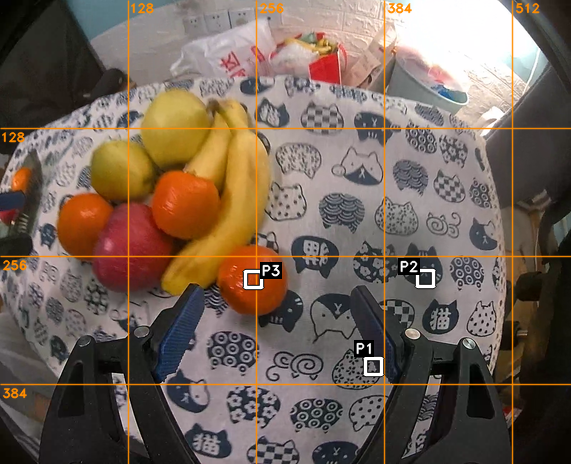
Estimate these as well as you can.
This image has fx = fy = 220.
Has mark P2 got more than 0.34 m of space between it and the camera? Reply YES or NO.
NO
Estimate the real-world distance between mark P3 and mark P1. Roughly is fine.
About 0.13 m
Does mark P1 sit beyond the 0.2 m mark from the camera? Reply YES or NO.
NO
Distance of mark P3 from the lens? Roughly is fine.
About 0.13 m
